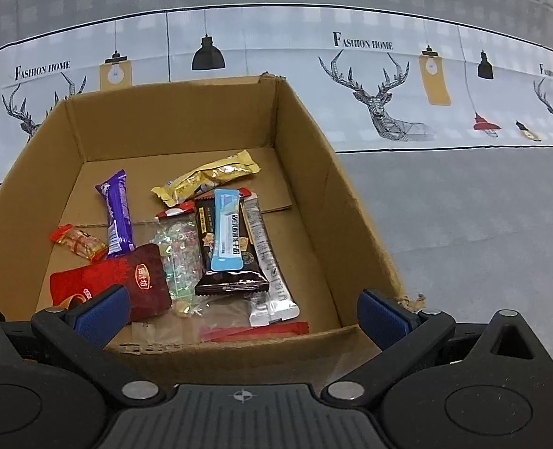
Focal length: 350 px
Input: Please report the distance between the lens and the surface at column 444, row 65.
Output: 0.631m.
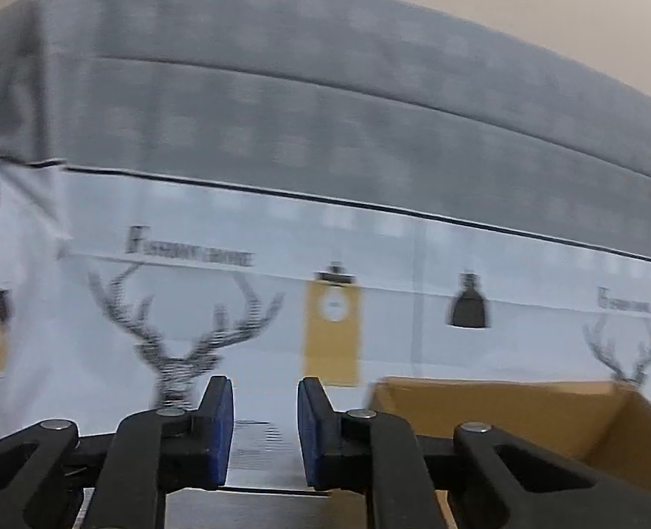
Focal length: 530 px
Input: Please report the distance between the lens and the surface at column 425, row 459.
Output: 0.096m.
